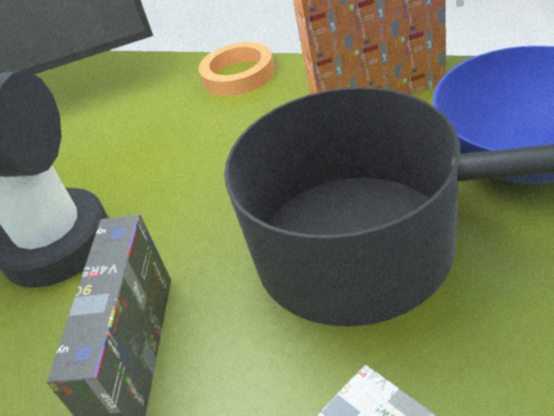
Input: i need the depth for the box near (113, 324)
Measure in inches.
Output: 18.1
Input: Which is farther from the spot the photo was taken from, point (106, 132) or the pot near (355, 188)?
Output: point (106, 132)
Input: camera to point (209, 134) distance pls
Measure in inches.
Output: 30.7
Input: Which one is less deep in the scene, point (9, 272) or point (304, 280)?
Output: point (304, 280)
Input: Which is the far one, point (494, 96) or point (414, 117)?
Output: point (494, 96)
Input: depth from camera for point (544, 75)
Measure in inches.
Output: 26.1
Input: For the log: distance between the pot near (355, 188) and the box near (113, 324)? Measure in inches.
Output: 11.8
